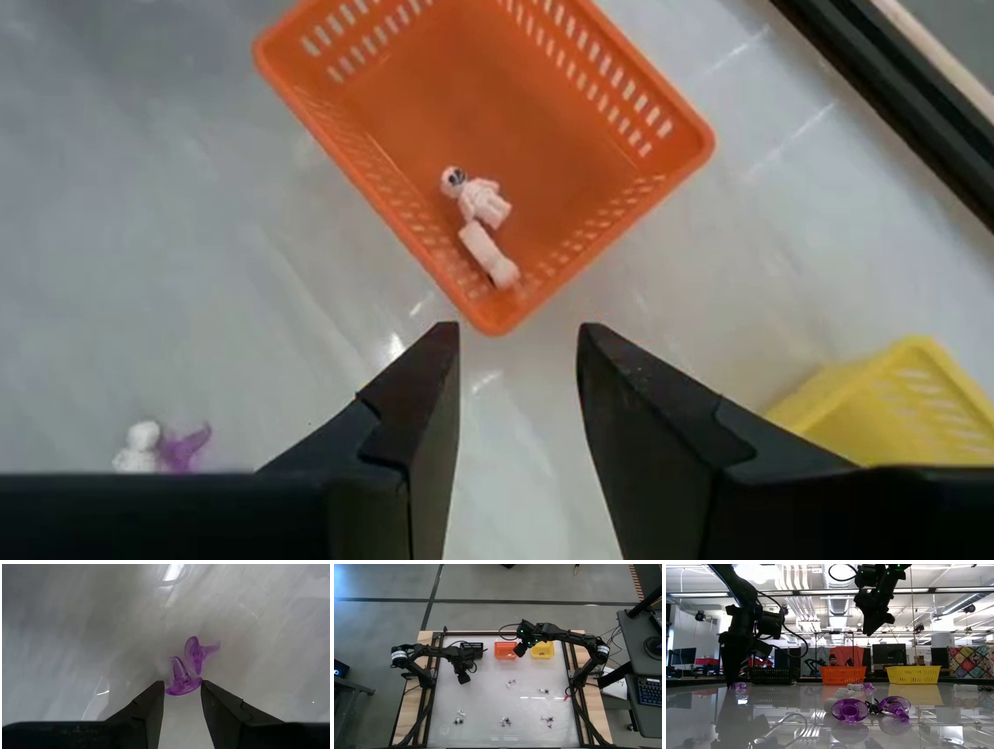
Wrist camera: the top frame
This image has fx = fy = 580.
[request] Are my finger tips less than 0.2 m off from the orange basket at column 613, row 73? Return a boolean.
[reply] True
